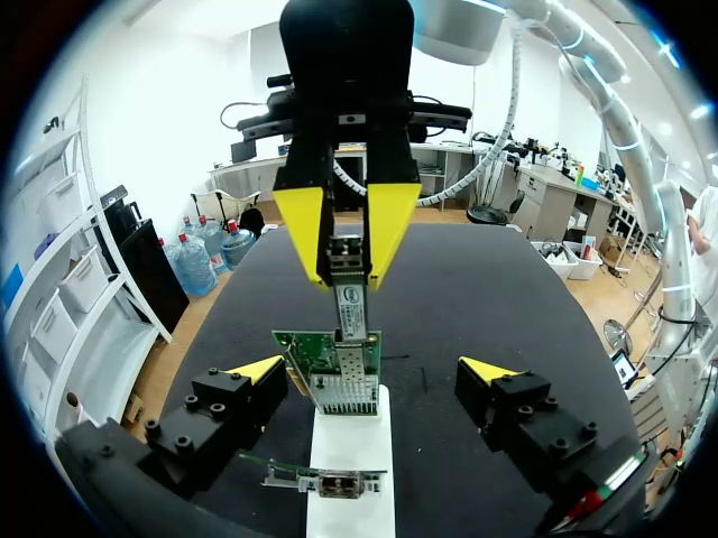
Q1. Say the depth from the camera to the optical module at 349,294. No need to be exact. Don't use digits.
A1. twelve centimetres

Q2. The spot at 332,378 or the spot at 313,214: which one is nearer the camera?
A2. the spot at 313,214

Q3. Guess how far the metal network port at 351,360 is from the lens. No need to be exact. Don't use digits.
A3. fourteen centimetres

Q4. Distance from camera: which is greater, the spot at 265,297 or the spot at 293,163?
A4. the spot at 265,297

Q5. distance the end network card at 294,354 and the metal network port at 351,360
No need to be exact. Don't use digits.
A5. four centimetres

